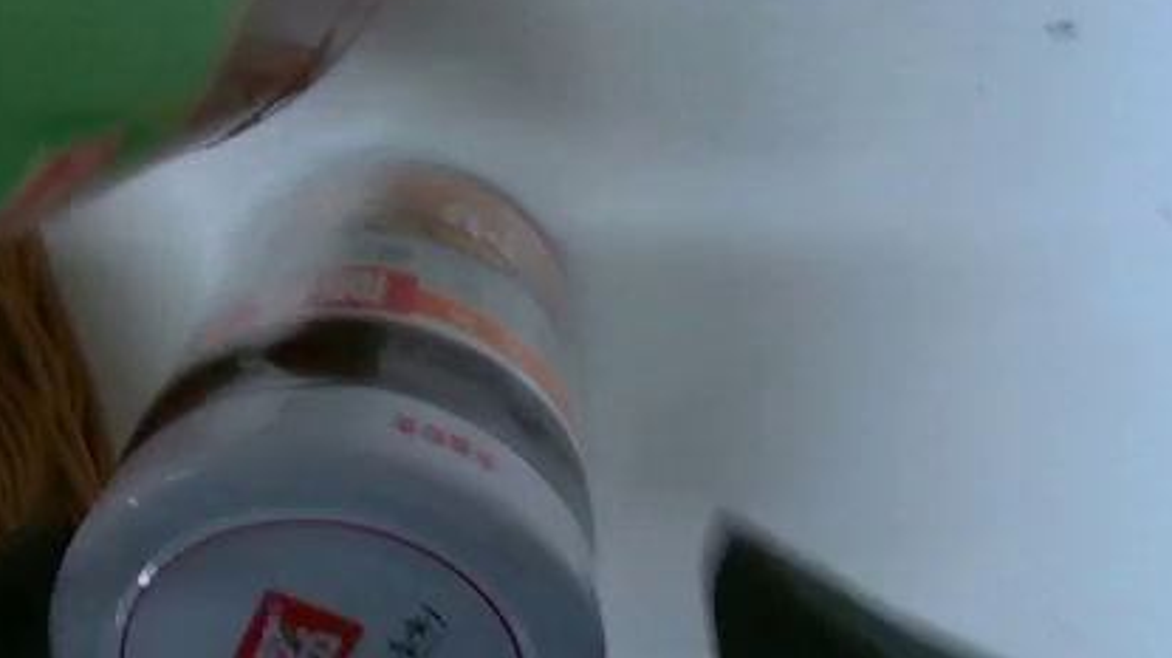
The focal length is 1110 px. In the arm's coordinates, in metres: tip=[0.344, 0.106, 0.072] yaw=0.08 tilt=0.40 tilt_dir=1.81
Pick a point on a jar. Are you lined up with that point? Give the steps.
Jar: pixel (329, 622)
Where the gripper would land: (386, 529)
Error right in the image: about -0.002 m
Error up in the image: about 0.011 m (measured in the arm's xy plane; from this camera angle, the point appears below the landing spot)
Image right, in the arm's axes = (cos(yaw), sin(yaw)) = (cos(0.08), sin(0.08)) = (0.997, 0.080)
Image up, in the arm's axes = (-sin(yaw), cos(yaw)) = (-0.080, 0.997)
Move = error right * image right + error up * image up = -0.002 * (0.997, 0.080) + 0.011 * (-0.080, 0.997) = (-0.003, 0.011) m
New position = tip + move = (0.344, 0.106) + (-0.003, 0.011) = (0.341, 0.117) m
Distance to move = sqrt((-0.003)^2 + 0.011^2) = 0.011 m
Lined up (within 0.02 m)? 0.011 < 0.02, so yes
